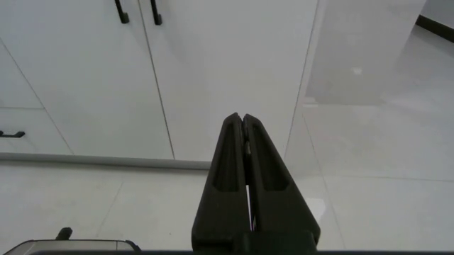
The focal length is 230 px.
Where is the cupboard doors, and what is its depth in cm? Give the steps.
Pixel: (213, 71)
Edge pixels: (157, 80), (299, 80)
Size in the image = 299 - 157 = 142 px
True size ≈ 38.2 cm
Depth = focal length · true size / size in the image = 230 · 38.2 / 142 = 61.9 cm
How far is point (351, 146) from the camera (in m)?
1.017
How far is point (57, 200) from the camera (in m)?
0.843
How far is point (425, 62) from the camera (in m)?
1.555
